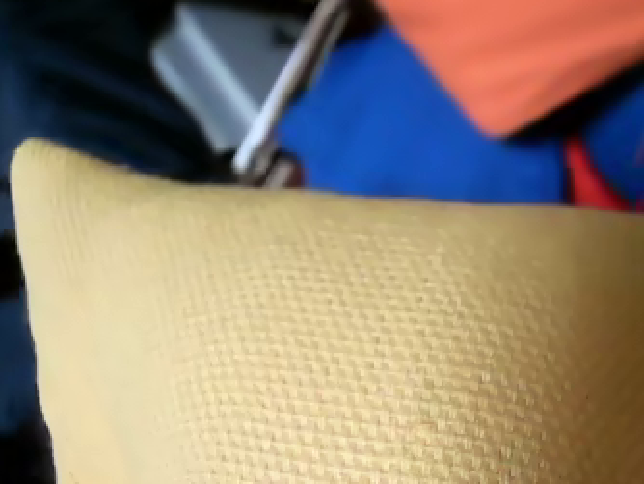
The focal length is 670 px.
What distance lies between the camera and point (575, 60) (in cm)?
12.6

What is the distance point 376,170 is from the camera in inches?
6.80

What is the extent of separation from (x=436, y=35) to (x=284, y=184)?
86 millimetres

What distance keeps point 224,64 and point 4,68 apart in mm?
172

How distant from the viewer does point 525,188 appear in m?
0.159

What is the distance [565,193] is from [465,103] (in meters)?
0.045

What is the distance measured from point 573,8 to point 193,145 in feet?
1.574

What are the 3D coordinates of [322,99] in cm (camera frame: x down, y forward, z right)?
(-4.0, 18.8, 0.0)

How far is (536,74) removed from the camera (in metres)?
0.129

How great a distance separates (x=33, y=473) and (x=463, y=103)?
475 millimetres

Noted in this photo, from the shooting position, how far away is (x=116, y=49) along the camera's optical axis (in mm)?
588

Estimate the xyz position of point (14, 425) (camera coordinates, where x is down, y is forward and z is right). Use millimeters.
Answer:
(134, 509, -223)

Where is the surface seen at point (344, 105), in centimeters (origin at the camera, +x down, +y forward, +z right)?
(-3.7, 18.2, 0.6)

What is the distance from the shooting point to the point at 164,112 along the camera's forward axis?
0.576 meters

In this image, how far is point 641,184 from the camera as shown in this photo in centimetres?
15.4

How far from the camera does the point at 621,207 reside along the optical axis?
164 millimetres

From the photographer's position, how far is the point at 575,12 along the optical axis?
120 millimetres

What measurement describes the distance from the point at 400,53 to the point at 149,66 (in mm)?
464
